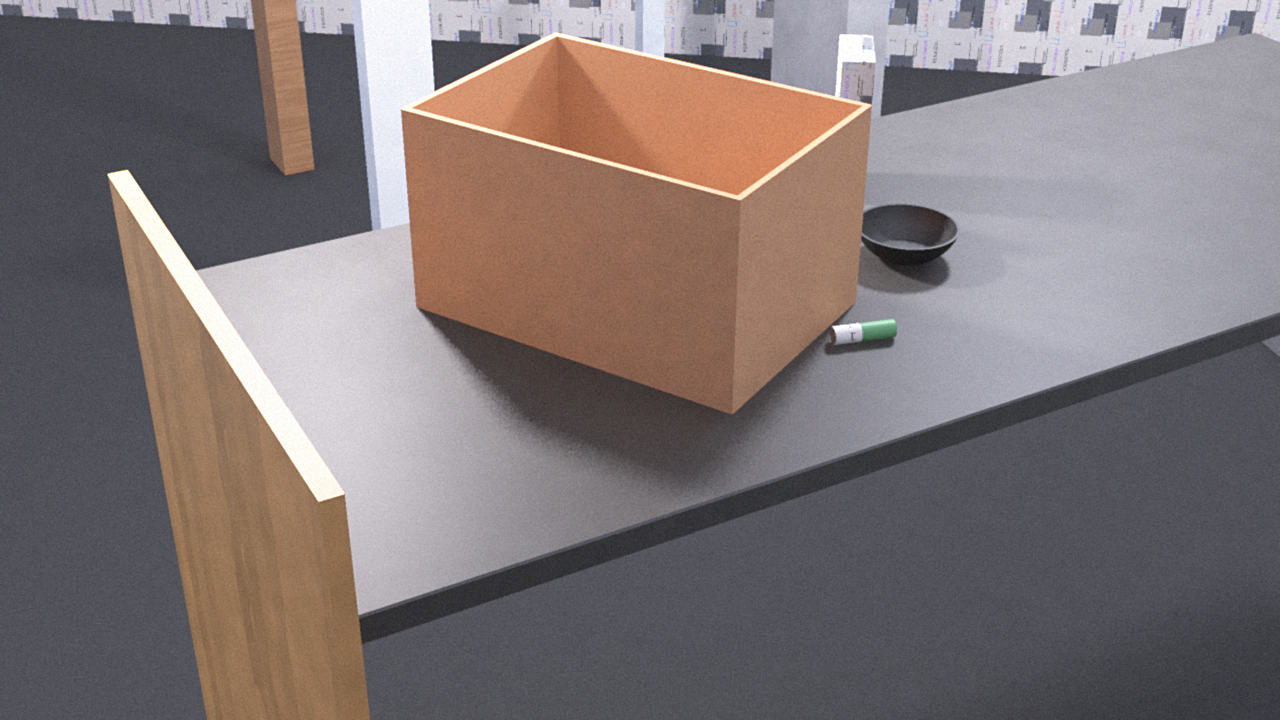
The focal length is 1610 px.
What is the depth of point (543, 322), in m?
1.58
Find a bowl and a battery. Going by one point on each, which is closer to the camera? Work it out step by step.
Bowl: pixel (908, 233), depth ≈ 180.9 cm
Battery: pixel (863, 331), depth ≈ 160.6 cm
Comparison: 160.6 < 180.9
Answer: battery
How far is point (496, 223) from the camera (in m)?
1.56
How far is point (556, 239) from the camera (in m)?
1.53
